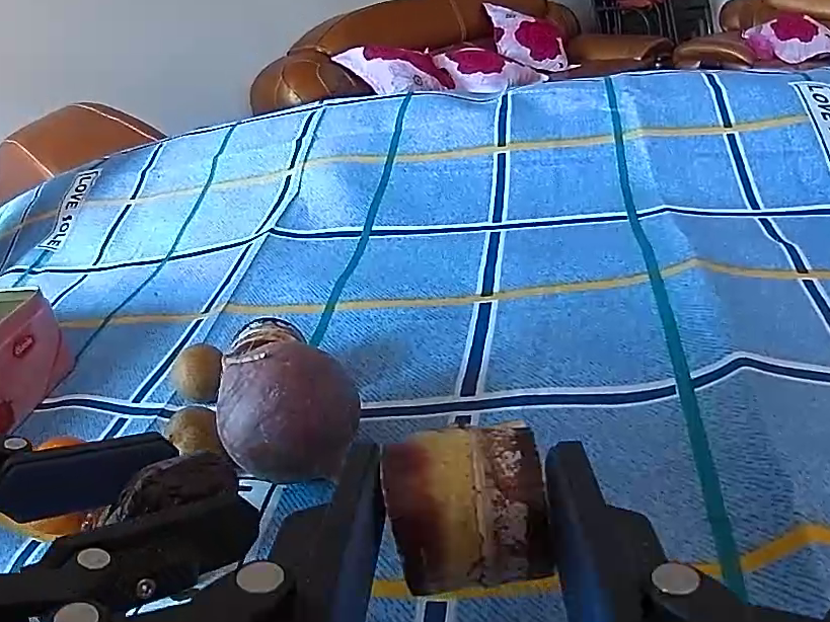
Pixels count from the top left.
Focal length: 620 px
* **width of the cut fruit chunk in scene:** 2.7 cm
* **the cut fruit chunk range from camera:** 10.2 cm
